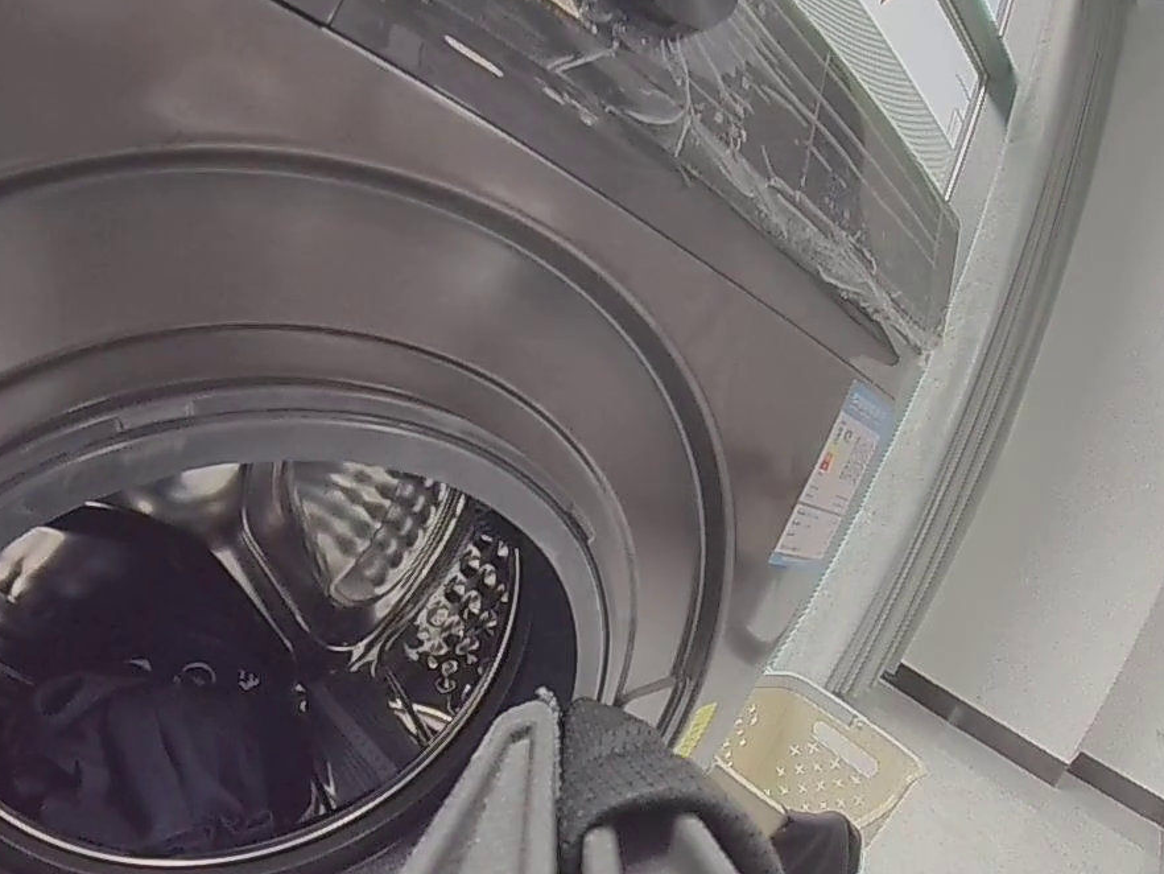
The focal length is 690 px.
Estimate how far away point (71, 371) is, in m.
0.160
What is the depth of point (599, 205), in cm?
22.7
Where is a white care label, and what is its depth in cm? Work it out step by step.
Pixel: (858, 437)
Edges: (797, 565), (877, 395)
Apparent size = √((877 - 797)² + (565 - 395)²) = 188 px
Actual size ≈ 10.9 cm
Distance from the camera = focal length · actual size / apparent size = 690 · 10.9 / 188 = 40.0 cm
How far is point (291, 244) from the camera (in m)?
0.183
